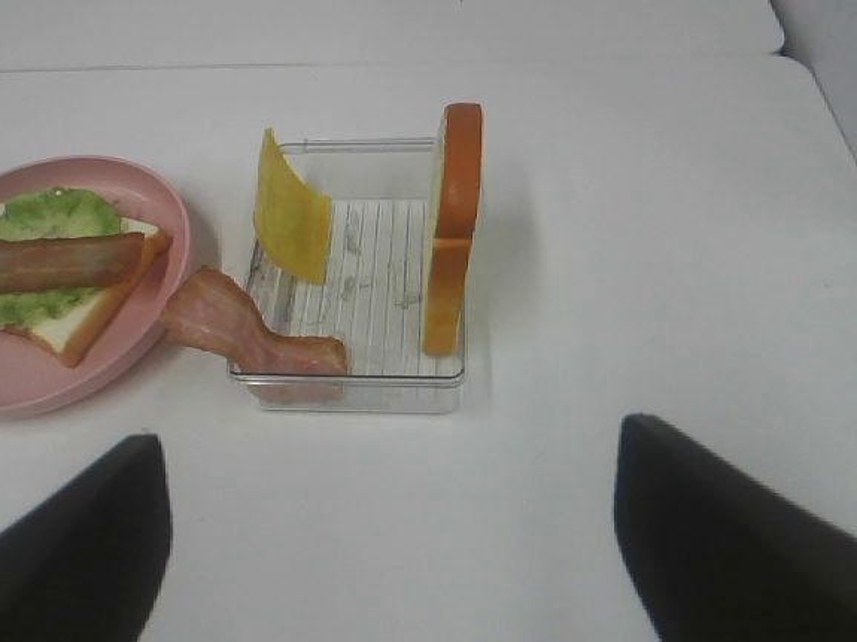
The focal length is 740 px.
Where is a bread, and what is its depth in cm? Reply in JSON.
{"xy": [450, 212], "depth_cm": 36.9}
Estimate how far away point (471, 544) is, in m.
0.391
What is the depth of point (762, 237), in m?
0.502
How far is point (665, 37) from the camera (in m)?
0.641
